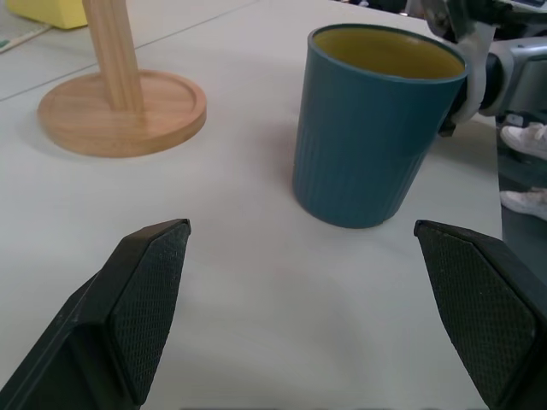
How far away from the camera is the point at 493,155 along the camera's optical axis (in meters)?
0.283

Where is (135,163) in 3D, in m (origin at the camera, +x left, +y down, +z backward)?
(0.097, -0.030, -0.236)

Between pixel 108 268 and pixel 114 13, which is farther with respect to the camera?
pixel 114 13

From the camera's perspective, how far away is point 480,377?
0.230ft

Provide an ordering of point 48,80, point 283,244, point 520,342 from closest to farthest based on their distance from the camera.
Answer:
1. point 520,342
2. point 283,244
3. point 48,80

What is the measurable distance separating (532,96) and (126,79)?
0.963 feet

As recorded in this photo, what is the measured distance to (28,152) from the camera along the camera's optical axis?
0.236m

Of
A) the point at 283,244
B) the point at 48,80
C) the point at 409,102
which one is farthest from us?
the point at 48,80

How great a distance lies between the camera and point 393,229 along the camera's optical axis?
8.12 inches

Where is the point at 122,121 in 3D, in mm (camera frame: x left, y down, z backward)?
(112, -63, -250)

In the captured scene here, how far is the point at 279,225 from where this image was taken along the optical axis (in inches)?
7.92

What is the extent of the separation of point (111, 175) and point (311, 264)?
0.146 m

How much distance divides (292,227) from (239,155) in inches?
3.13

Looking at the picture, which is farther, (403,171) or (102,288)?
(403,171)

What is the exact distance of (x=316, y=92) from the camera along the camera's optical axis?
162 millimetres

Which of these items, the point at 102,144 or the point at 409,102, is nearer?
the point at 409,102

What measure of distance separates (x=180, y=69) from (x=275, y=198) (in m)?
0.214

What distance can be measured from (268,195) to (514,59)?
18.9 cm

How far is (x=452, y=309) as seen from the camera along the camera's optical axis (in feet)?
0.269

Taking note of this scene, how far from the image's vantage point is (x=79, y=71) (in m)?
0.328

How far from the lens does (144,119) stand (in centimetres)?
25.6

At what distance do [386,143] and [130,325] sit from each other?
13.7 cm

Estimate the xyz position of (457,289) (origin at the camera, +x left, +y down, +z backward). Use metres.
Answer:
(-0.044, 0.020, -0.080)
